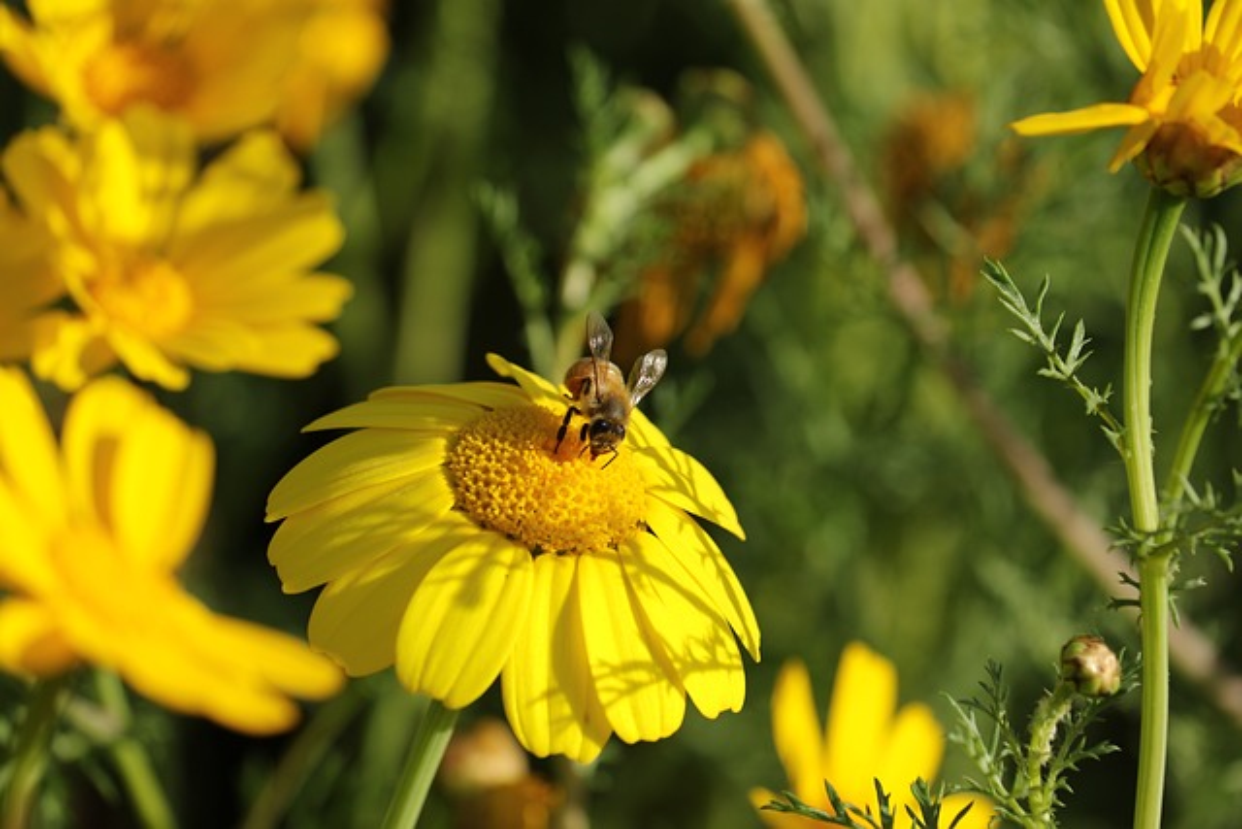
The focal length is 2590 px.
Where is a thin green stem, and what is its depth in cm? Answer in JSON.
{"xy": [1142, 354], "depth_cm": 21.5}
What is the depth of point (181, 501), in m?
0.221
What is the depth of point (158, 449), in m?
0.224
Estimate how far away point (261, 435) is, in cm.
44.7
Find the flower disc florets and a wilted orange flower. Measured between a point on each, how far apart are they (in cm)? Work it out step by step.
Flower disc florets: at (544, 484), depth ≈ 22.6 cm
Wilted orange flower: at (724, 237), depth ≈ 33.4 cm
Gap across the image ≈ 3.5 cm
Depth gap = 33.4 - 22.6 = 10.8 cm
Straight-line distance = √(gap across the image² + depth gap²) = √(3.5² + 10.8²) = 11.4 cm
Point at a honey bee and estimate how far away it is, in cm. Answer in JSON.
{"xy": [606, 391], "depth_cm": 23.9}
